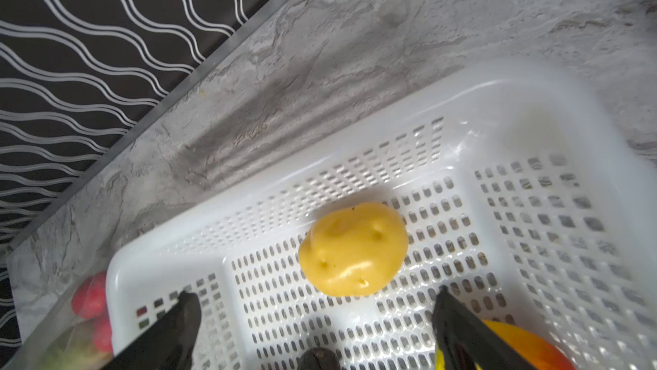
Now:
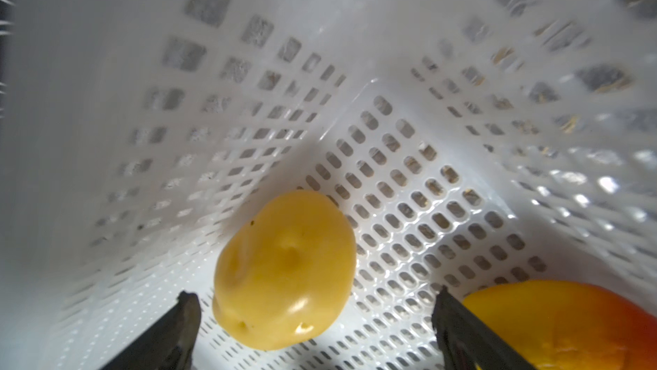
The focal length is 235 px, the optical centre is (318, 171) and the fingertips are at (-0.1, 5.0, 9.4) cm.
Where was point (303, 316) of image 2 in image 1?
[368, 272]
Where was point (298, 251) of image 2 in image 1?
[381, 234]
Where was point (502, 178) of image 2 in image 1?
[505, 252]
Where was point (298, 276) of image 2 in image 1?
[378, 246]
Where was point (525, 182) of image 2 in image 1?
[518, 256]
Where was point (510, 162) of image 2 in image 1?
[513, 240]
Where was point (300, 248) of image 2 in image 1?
[383, 233]
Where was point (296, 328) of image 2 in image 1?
[358, 280]
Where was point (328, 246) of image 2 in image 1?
[398, 240]
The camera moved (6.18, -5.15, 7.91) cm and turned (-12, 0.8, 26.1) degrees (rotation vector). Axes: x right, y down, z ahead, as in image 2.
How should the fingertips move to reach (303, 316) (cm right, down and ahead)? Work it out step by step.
Same point in image 1: (368, 272)
Lens distortion: small
Corrected for the turn = (368, 272) rotated by (12, -0.8, -26.1) degrees = (389, 190)
Parallax in y = 190 − 316 = -126 px
Pixels from centre = 190 − 171 = 19 px
Depth = (focal length × move down − pixels from centre × move ahead) ÷ parallax = (235 × (-5.15) − 19 × 7.91) ÷ (-126) = (-1210.25 − 150.29) ÷ (-126) = -1360.54 ÷ (-126) = 10.8 cm
Right of the camera ≈ -0.7 cm
Down from the camera ≈ 6.3 cm
Offset = (right, down, depth) − fingertips = (-0.7, 6.3, 10.8) − (-0.1, 5.0, 9.4) = (-0.6, 1.3, 1.4) cm
Between the fingers? maybe
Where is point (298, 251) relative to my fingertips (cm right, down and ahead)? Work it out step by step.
Same point in image 1: (381, 234)
Lens distortion: small
Corrected for the turn = (381, 234) rotated by (12, -0.8, -26.1) degrees = (386, 153)
Parallax in y = 153 − 251 = -98 px
Pixels from centre = 153 − 171 = -18 px
Depth = (focal length × move down − pixels from centre × move ahead) ÷ parallax = (235 × (-5.15) − (-18) × 7.91) ÷ (-98) = (-1210.25 − (-142.38)) ÷ (-98) = -1067.87 ÷ (-98) = 10.9 cm
Right of the camera ≈ -0.9 cm
Down from the camera ≈ 3.5 cm
Offset = (right, down, depth) − fingertips = (-0.9, 3.5, 10.9) − (-0.1, 5.0, 9.4) = (-0.8, -1.5, 1.5) cm
Between the fingers? no
